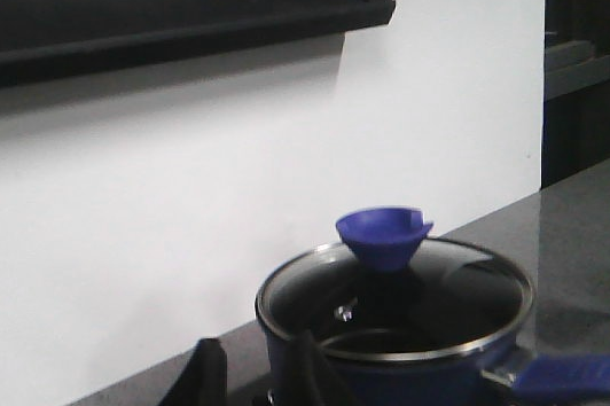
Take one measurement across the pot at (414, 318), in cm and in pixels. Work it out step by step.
Physical size ≈ 19.9 cm
Opposite edges: (269, 277), (581, 401)
Size in pixels = √((581 − 269)² + (401 − 277)²) = 336 px
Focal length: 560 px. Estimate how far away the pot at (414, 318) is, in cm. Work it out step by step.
Distance from the camera = focal length × physical size / size in pixels = 560 × 19.9 / 336 = 33.2 cm
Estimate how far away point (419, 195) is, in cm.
73.7
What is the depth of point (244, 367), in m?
0.558
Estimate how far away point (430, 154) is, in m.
0.731
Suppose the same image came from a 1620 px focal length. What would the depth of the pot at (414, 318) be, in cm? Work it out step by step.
Distance from the camera = focal length × physical size / size in pixels = 1620 × 19.9 / 336 = 95.9 cm
